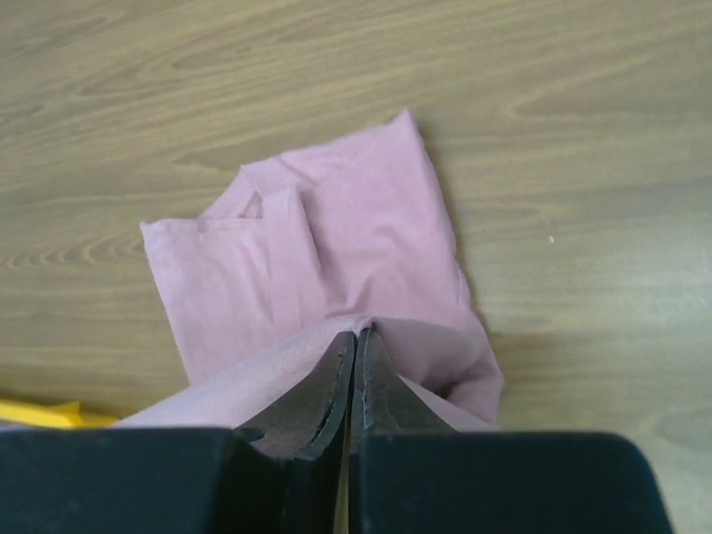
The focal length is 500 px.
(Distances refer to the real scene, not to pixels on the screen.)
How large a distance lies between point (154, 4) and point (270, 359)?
1.335ft

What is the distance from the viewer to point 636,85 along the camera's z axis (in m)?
0.31

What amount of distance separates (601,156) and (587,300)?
0.09 meters

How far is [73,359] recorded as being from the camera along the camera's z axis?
476mm

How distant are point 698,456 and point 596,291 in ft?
0.36

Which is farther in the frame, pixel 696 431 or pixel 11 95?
pixel 11 95

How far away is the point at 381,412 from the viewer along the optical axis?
0.08 m

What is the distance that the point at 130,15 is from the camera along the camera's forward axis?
0.49 m

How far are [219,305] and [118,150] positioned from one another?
195mm

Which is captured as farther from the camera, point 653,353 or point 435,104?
point 435,104

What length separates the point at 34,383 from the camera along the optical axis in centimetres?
49.4

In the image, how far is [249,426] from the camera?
0.08 meters

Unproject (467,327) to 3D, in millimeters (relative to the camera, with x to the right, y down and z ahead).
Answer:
(75, 41, 327)

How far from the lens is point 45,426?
0.39 meters

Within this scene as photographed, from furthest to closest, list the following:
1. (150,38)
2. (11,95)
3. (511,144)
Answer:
(11,95), (150,38), (511,144)

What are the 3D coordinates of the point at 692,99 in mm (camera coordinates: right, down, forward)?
(206, -103, 293)

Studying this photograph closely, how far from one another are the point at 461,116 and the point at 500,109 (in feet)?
0.09

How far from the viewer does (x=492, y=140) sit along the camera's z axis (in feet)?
1.11

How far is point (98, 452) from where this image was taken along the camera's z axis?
1.33 inches

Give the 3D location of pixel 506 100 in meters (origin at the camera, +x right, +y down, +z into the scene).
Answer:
(0.104, -0.115, 0.339)

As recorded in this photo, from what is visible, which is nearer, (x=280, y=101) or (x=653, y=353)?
(x=653, y=353)

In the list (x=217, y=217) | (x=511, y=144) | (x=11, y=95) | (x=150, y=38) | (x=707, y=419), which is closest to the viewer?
(x=707, y=419)

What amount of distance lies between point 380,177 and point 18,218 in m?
0.41
